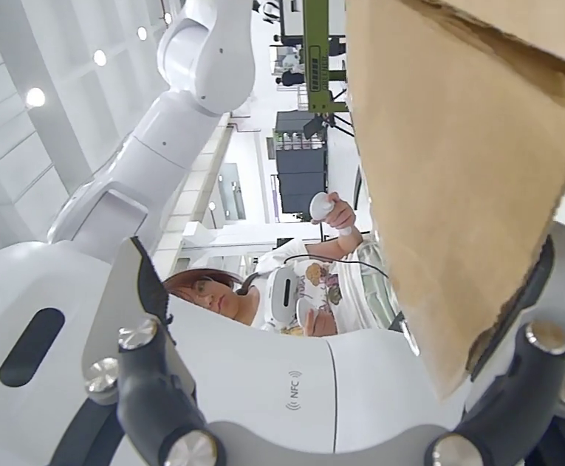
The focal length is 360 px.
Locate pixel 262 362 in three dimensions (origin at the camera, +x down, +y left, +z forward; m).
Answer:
(0.128, 0.022, 0.361)

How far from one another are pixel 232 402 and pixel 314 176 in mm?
6178

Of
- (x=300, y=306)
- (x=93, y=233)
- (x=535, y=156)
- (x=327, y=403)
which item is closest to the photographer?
(x=535, y=156)

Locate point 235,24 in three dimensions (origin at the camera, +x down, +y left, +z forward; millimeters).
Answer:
(-261, 63, 440)

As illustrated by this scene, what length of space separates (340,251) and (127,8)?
22.022 ft

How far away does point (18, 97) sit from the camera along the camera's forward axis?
453.7 cm

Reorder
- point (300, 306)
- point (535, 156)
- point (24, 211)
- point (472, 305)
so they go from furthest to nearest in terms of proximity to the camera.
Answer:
point (24, 211), point (300, 306), point (472, 305), point (535, 156)

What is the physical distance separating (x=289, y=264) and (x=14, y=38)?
5.286 meters

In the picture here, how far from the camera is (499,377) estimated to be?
66 mm

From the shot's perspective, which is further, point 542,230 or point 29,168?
point 29,168

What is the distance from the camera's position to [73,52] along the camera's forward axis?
4977 millimetres

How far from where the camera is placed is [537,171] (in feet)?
0.192

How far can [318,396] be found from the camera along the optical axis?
1.114 feet

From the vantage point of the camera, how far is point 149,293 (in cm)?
10.5

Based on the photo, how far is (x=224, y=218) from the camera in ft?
24.053

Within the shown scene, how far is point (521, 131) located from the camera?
6.1 cm

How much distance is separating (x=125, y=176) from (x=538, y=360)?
20.51 inches

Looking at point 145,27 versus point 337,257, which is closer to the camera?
point 337,257

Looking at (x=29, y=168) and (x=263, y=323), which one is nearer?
(x=263, y=323)

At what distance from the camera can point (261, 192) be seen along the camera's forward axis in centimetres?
705.0

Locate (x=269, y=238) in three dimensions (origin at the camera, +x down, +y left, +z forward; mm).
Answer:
(94, 292, 6817)

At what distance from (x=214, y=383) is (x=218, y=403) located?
0.019m

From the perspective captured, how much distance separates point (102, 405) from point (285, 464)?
4.4cm
